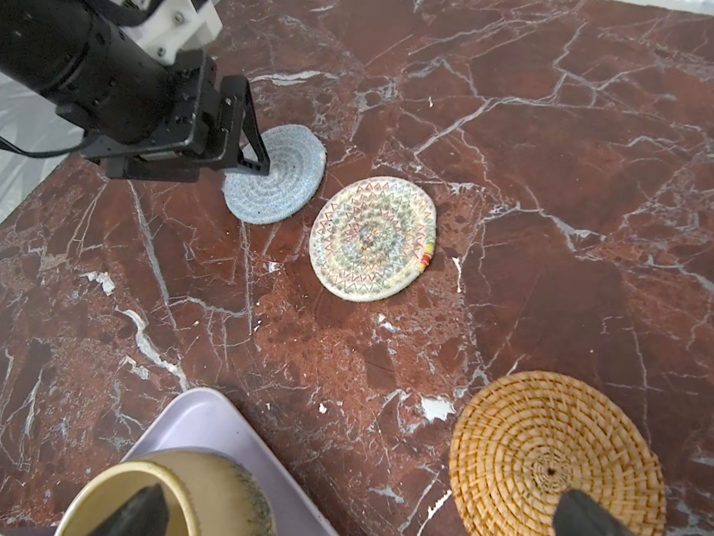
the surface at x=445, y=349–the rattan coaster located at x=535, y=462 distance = 8.0 centimeters
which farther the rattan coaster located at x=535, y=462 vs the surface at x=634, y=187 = the surface at x=634, y=187
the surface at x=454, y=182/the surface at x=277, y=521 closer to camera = the surface at x=277, y=521
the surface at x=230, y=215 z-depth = 37.9 centimeters
